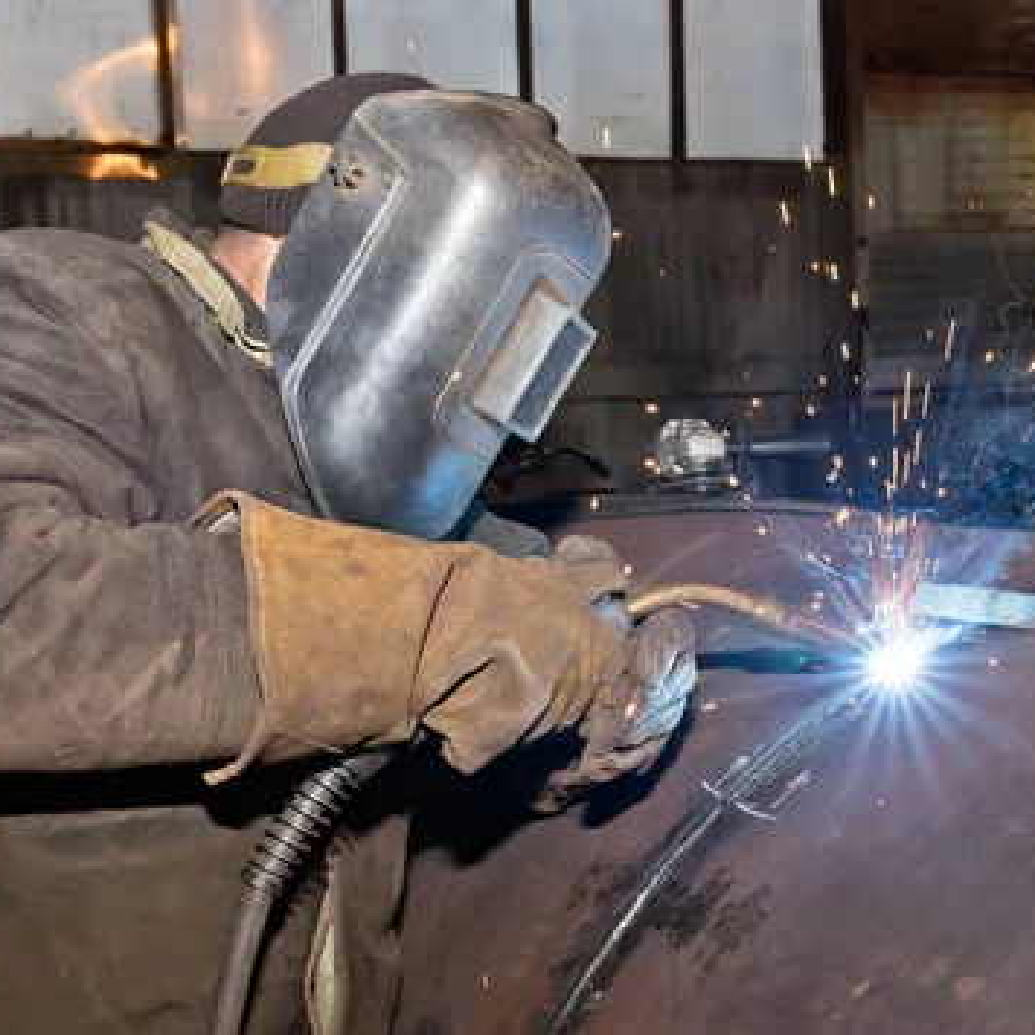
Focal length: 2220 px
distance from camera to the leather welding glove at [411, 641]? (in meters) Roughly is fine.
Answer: 1.4 metres
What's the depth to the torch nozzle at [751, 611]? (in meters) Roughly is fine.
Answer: 1.6 metres
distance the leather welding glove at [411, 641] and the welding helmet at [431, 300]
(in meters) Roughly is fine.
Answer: 0.3 metres
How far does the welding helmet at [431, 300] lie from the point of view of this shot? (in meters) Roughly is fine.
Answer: 1.6 metres
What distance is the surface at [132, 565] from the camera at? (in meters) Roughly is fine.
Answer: 1.4 metres
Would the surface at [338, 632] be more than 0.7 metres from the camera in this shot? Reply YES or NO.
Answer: YES
